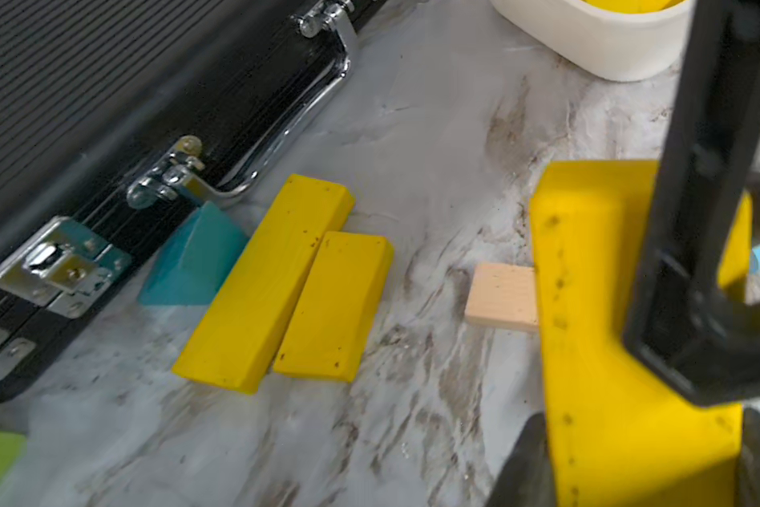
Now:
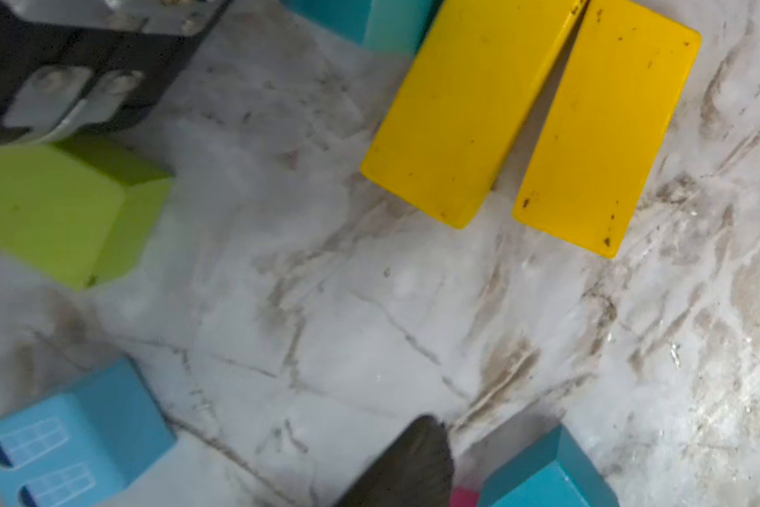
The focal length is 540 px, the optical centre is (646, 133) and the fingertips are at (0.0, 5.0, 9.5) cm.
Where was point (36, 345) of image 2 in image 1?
out of view
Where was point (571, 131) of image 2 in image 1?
[311, 307]
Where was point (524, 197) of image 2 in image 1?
[282, 354]
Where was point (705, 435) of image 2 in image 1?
out of view
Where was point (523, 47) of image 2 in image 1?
[282, 271]
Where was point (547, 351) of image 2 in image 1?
[307, 482]
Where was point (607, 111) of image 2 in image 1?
[333, 289]
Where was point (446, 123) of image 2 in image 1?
[232, 324]
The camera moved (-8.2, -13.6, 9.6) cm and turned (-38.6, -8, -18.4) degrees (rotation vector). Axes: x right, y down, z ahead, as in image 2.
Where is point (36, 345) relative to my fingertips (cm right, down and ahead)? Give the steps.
Match in image 1: out of view, so can't triangulate
Estimated depth ~ 15.0 cm
Right of the camera ~ -17.1 cm
Down from the camera ~ 5.5 cm
From the fingertips = (right, down, depth) - fingertips = (-17.1, 5.5, 15.0) - (0.0, 5.0, 9.5) = (-17.1, 0.5, 5.5) cm
Between the fingers? no
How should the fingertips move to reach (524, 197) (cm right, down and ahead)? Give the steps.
Match in image 1: (282, 354)
Lens distortion: small
Without the rotation = (282, 354) rotated by (38.6, 8, 18.4) degrees = (386, -132)
Parallax in y = -132 - 197 = -329 px
Pixels from centre = -132 - 133 = -265 px
Depth = (focal length * move down - pixels from centre * move ahead) / parallax = (540 * (-13.6) - (-265) * 9.6) / (-329) = (-7344 - (-2544)) / (-329) = -4800 / (-329) = 14.6 cm
Right of the camera = (x - centre x) * depth / focal length = (524 - 646) * 14.6 / 540 = -3.3 cm
Down from the camera = (y - centre y) * depth / focal length = (197 - 133) * 14.6 / 540 = 1.7 cm
From the fingertips = (right, down, depth) - fingertips = (-3.3, 1.7, 14.6) - (0.0, 5.0, 9.5) = (-3.3, -3.3, 5.1) cm
Between the fingers? no
